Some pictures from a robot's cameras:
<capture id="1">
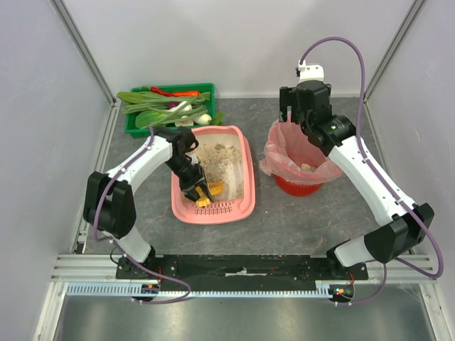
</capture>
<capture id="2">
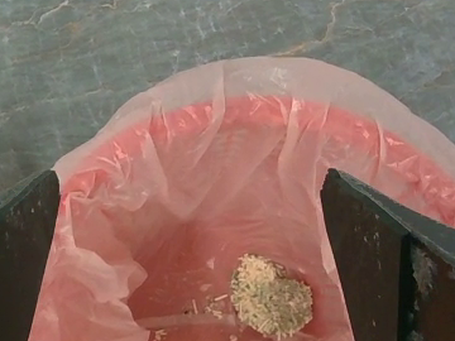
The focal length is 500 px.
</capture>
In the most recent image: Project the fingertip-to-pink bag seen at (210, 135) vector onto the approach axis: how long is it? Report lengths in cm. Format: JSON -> {"result_cm": 7.0}
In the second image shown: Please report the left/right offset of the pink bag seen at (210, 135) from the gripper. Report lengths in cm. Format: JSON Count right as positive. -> {"right_cm": 1.1}
